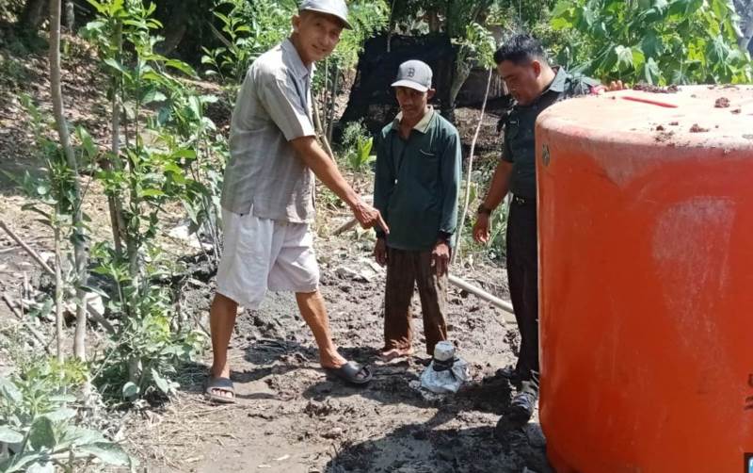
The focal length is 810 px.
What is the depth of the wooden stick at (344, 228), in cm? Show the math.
Edge pixels: (332, 235), (357, 220)
True span ≈ 22.4 cm
Apparent span = √((357 − 332)² + (235 − 220)²) = 29 px
Distance = focal length × true span / apparent span = 810 × 22.4 / 29 = 625.7 cm
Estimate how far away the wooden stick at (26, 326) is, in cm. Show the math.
Edge pixels: (1, 294), (51, 353)
True span ≈ 32.8 cm
Apparent span = √((51 − 1)² + (353 − 294)²) = 77 px
Distance = focal length × true span / apparent span = 810 × 32.8 / 77 = 345.0 cm
